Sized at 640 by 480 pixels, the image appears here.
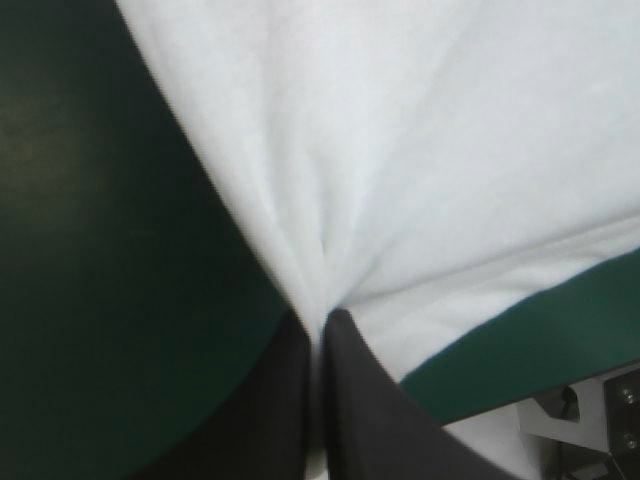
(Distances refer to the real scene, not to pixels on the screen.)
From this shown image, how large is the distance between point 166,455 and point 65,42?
123mm

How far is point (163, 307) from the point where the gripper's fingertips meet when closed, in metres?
0.076

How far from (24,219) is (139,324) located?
0.050 m

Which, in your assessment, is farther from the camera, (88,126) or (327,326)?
(88,126)

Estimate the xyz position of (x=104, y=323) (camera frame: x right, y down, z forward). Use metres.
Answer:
(-0.073, 0.037, 0.172)

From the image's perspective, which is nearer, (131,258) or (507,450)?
(131,258)

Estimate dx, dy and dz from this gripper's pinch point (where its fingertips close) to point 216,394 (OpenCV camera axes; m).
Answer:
(-0.039, 0.035, 0.066)

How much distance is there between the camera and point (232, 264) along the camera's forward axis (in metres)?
0.171

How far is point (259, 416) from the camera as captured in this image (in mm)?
73

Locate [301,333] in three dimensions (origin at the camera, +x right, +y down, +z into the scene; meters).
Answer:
(-0.003, 0.024, 0.102)

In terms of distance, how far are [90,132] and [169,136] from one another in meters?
0.023

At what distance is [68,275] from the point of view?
6.52 inches

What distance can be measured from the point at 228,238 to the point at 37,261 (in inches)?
2.41

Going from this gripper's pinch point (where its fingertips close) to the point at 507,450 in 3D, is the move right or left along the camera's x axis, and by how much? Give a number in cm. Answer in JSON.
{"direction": "right", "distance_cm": 11.6}

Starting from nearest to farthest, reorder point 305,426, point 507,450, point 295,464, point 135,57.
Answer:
point 295,464 < point 305,426 < point 135,57 < point 507,450

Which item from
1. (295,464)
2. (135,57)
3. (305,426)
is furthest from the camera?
(135,57)

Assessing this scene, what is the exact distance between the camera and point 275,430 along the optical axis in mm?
69

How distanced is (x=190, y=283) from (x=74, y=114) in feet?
0.213

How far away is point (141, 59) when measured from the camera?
0.477 ft

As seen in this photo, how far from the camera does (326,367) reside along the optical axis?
0.321 ft

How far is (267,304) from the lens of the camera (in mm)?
178

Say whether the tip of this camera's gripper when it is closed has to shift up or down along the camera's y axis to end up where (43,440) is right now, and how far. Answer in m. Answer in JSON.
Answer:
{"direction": "down", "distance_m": 0.050}

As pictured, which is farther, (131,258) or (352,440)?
(131,258)

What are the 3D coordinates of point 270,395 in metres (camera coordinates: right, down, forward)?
(-0.007, 0.029, 0.079)

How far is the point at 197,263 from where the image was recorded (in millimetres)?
170

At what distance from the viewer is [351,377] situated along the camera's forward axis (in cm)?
8.5
